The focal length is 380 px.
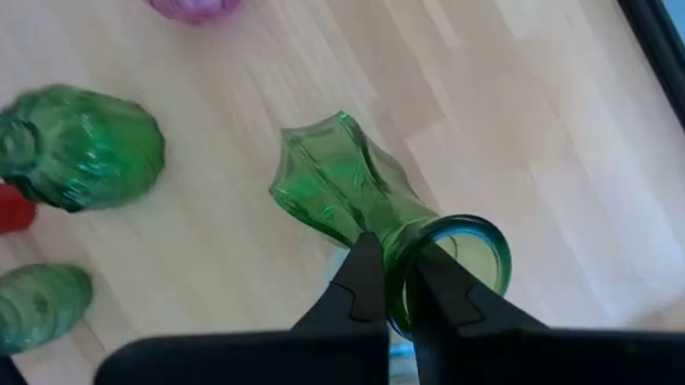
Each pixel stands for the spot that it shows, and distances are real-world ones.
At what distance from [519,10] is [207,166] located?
13.44 inches

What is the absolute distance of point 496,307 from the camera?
0.064 m

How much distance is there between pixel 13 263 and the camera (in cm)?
39.7

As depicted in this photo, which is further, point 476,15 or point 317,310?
point 476,15

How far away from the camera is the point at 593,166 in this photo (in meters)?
0.370

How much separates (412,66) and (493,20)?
9.0 centimetres

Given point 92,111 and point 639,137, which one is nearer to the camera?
point 92,111

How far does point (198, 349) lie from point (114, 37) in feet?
1.428

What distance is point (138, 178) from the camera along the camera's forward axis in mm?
203

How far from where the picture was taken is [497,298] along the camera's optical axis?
0.222 feet

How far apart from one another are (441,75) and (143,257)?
1.153 ft

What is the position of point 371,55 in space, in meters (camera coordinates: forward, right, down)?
(0.370, 0.028, -0.133)

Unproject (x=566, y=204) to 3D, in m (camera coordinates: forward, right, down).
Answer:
(0.374, 0.224, 0.012)

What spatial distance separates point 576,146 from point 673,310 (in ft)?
0.649

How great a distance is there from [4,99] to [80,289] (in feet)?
0.678

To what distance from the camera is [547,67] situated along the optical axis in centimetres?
36.5

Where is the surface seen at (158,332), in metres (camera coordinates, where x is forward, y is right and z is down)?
(0.395, -0.191, 0.145)

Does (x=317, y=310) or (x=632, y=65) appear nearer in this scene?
(x=317, y=310)

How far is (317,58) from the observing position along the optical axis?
37.1 cm

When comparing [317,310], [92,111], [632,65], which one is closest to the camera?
[317,310]

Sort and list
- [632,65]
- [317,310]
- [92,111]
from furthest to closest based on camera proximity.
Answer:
[632,65]
[92,111]
[317,310]

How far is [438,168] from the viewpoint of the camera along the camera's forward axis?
376 mm

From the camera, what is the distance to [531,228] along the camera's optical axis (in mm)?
378
